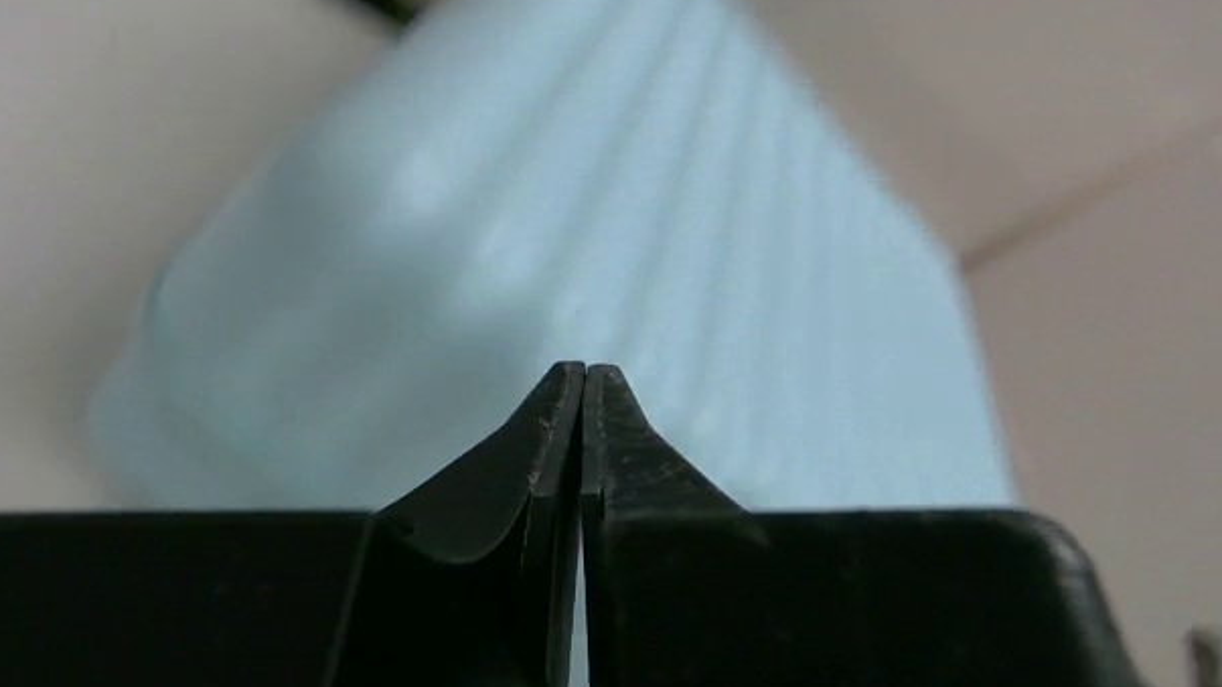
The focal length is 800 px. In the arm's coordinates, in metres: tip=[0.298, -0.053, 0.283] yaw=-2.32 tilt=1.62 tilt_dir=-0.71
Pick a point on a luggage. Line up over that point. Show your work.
Luggage: at (568, 238)
Where the gripper would land: (424, 472)
Gap right in the picture ~ 0.036 m
Gap up in the picture ~ 0.098 m
Picture right, in the arm's axes = (cos(yaw), sin(yaw)) = (cos(-2.32), sin(-2.32)) = (-0.681, -0.732)
Picture up, in the arm's axes = (-sin(yaw), cos(yaw)) = (0.732, -0.681)
Move = gap right * picture right + gap up * picture up = 0.036 * (-0.681, -0.732) + 0.098 * (0.732, -0.681) = (0.047, -0.093) m
Target = tip + move = (0.298, -0.053) + (0.047, -0.093) = (0.345, -0.146) m
Distance to move = sqrt(0.047**2 + (-0.093)**2) = 0.104 m
Lined up before the move (within 0.02 m)? 0.104 >= 0.02, so no
